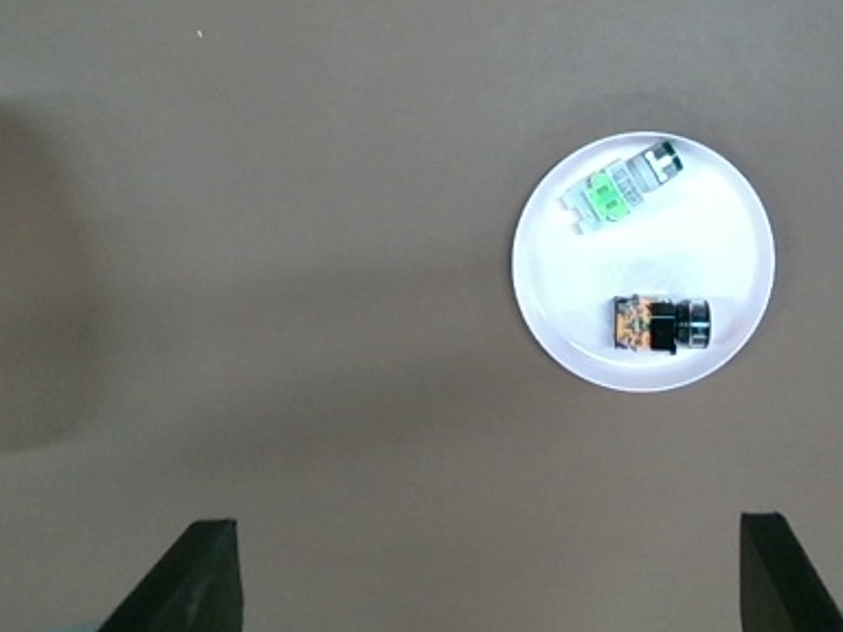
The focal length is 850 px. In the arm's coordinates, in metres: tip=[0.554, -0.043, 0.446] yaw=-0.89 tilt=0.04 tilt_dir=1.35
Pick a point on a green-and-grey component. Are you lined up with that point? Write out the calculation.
Green-and-grey component: pixel (600, 198)
Where the gripper would land: (539, 252)
Error right in the image ≈ 0.043 m
Error up in the image ≈ 0.040 m
Image right, in the arm's axes = (cos(yaw), sin(yaw)) = (cos(-0.89), sin(-0.89)) = (0.629, -0.777)
Image up, in the arm's axes = (-sin(yaw), cos(yaw)) = (0.777, 0.629)
Move = error right × image right + error up × image up = 0.043 × (0.629, -0.777) + 0.040 × (0.777, 0.629) = (0.058, -0.008) m
Target = tip + move = (0.554, -0.043) + (0.058, -0.008) = (0.612, -0.051) m
Distance to move = √(0.058² + (-0.008)²) = 0.059 m
Lined up (within 0.02 m)? 0.059 ≥ 0.02, so no
